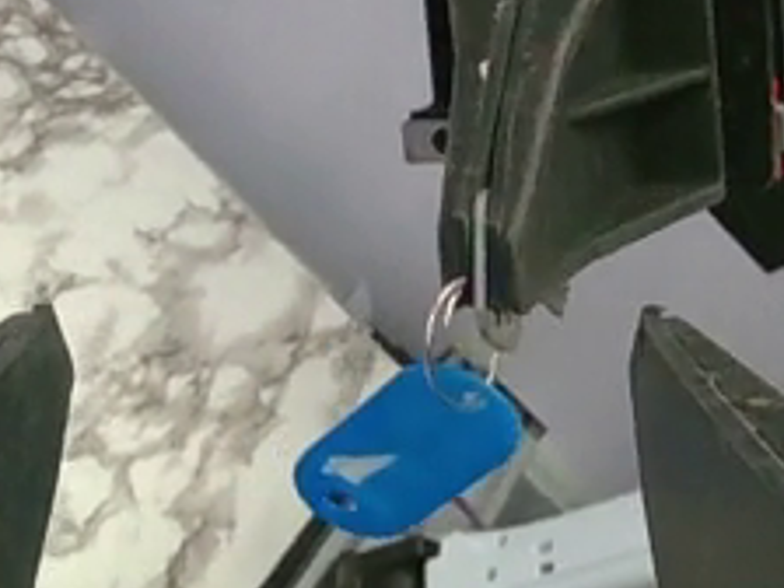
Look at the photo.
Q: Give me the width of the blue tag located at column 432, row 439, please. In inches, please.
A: 0.8 inches
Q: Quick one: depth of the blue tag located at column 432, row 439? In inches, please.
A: 8.2 inches
